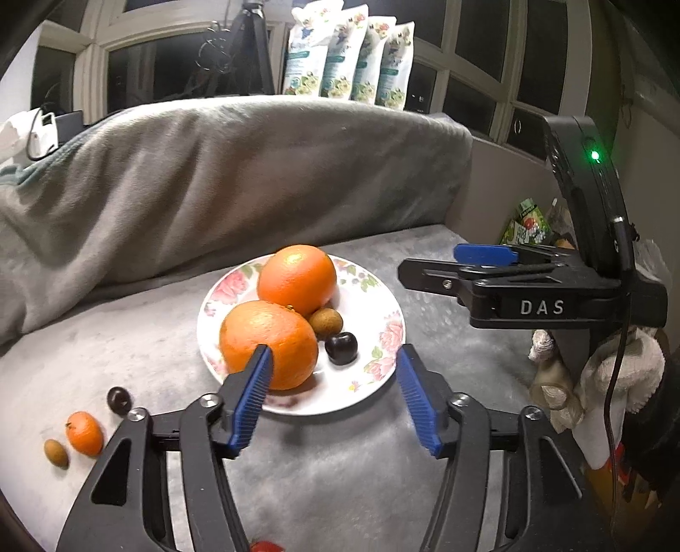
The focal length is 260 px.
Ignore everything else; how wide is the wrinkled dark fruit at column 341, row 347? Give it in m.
0.025 metres
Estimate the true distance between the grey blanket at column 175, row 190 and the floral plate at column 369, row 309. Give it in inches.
My estimate is 8.9 inches.
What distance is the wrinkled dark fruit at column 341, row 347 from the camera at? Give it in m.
Around 0.204 metres.
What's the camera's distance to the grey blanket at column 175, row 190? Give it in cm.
Looks like 21.2 centimetres.
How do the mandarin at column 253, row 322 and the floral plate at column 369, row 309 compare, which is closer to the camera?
Should be the mandarin.
